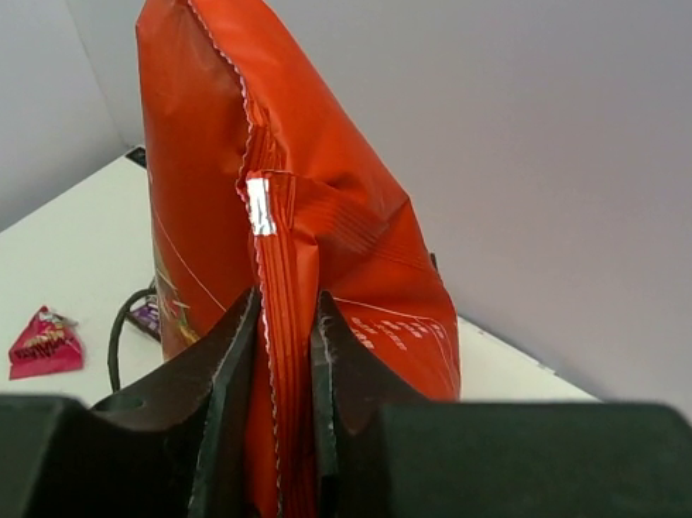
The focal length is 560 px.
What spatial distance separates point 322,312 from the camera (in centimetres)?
12.5

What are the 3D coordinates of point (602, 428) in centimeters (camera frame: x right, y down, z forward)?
(1.5, 1.0, 3.4)

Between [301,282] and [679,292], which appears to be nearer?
[301,282]

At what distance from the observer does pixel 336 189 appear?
134mm

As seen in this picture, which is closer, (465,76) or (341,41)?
(465,76)

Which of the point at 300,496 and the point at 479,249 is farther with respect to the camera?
the point at 479,249

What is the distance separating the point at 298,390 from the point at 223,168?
0.054 meters

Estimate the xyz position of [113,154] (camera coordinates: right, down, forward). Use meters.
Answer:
(-0.417, -0.188, 0.961)

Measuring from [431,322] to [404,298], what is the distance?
0.58 inches

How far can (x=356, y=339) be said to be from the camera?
0.352 feet

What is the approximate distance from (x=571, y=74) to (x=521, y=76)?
0.127 feet

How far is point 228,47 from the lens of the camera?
12.3 centimetres

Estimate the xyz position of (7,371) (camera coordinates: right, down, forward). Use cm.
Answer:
(-40.5, 13.6, 63.8)

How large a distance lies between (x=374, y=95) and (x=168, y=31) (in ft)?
1.432

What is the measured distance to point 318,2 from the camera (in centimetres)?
51.9

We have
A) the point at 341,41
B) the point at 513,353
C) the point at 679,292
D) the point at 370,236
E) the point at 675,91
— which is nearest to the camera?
the point at 370,236

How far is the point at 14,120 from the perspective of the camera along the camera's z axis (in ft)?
2.614

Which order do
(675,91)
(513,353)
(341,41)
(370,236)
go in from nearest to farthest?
(370,236) → (675,91) → (341,41) → (513,353)

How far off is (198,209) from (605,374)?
55.1cm

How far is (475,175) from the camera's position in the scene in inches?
20.87

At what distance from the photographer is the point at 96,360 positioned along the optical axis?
64.4 cm

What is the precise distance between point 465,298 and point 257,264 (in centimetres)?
56.4

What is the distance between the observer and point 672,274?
0.463m
